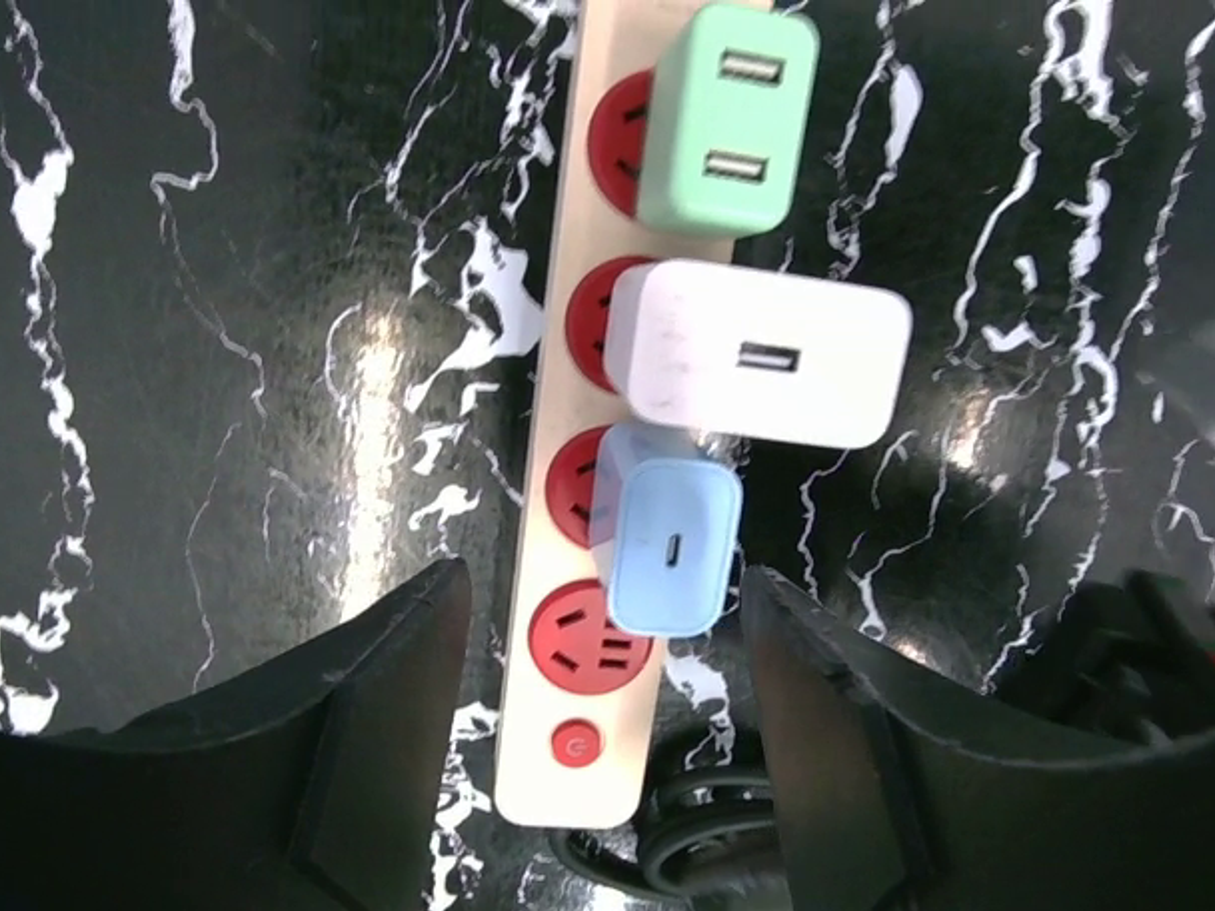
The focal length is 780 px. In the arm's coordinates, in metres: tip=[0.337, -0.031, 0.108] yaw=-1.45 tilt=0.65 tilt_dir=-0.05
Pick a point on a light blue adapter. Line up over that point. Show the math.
Light blue adapter: pixel (672, 542)
Going straight down, the gripper lands at: (582, 514)
Offset right in the image ~ 0.018 m
Offset up in the image ~ 0.001 m
Image right, in the arm's axes = (cos(yaw), sin(yaw)) = (cos(-1.45), sin(-1.45)) = (0.121, -0.993)
Image up, in the arm's axes = (-sin(yaw), cos(yaw)) = (0.993, 0.121)
Move = offset right * image right + offset up * image up = 0.018 * (0.121, -0.993) + 0.001 * (0.993, 0.121) = (0.003, -0.018) m
Target = tip + move = (0.337, -0.031) + (0.003, -0.018) = (0.340, -0.049) m
Distance to move = sqrt(0.003**2 + (-0.018)**2) = 0.018 m
Lined up already (within 0.02 m)? 0.018 < 0.02, so yes
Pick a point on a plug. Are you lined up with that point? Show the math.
Plug: pixel (764, 356)
Going straight down, the gripper lands at: (582, 514)
Offset right in the image ~ 0.031 m
Offset up in the image ~ 0.044 m
Image right, in the arm's axes = (cos(yaw), sin(yaw)) = (cos(-1.45), sin(-1.45)) = (0.121, -0.993)
Image up, in the arm's axes = (-sin(yaw), cos(yaw)) = (0.993, 0.121)
Move = offset right * image right + offset up * image up = 0.031 * (0.121, -0.993) + 0.044 * (0.993, 0.121) = (0.047, -0.025) m
Target = tip + move = (0.337, -0.031) + (0.047, -0.025) = (0.384, -0.056) m
Distance to move = sqrt(0.047**2 + (-0.025)**2) = 0.053 m
Lined up (within 0.02 m)? 0.053 >= 0.02, so no
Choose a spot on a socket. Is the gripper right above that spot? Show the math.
Socket: pixel (542, 720)
Going straight down, the gripper lands at: (582, 514)
Offset right in the image ~ -0.009 m
Offset up in the image ~ -0.068 m
Image right, in the arm's axes = (cos(yaw), sin(yaw)) = (cos(-1.45), sin(-1.45)) = (0.121, -0.993)
Image up, in the arm's axes = (-sin(yaw), cos(yaw)) = (0.993, 0.121)
Move = offset right * image right + offset up * image up = -0.009 * (0.121, -0.993) + (-0.068) * (0.993, 0.121) = (-0.069, 0.001) m
Target = tip + move = (0.337, -0.031) + (-0.069, 0.001) = (0.268, -0.030) m
Distance to move = sqrt((-0.069)**2 + 0.001**2) = 0.069 m
Lined up (within 0.02 m)? 0.069 >= 0.02, so no
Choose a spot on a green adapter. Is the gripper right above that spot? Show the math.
Green adapter: pixel (722, 120)
Going straight down, the gripper lands at: (582, 514)
Offset right in the image ~ 0.024 m
Offset up in the image ~ 0.088 m
Image right, in the arm's axes = (cos(yaw), sin(yaw)) = (cos(-1.45), sin(-1.45)) = (0.121, -0.993)
Image up, in the arm's axes = (-sin(yaw), cos(yaw)) = (0.993, 0.121)
Move = offset right * image right + offset up * image up = 0.024 * (0.121, -0.993) + 0.088 * (0.993, 0.121) = (0.090, -0.013) m
Target = tip + move = (0.337, -0.031) + (0.090, -0.013) = (0.427, -0.044) m
Distance to move = sqrt(0.090**2 + (-0.013)**2) = 0.091 m
Lined up (within 0.02 m)? 0.091 >= 0.02, so no
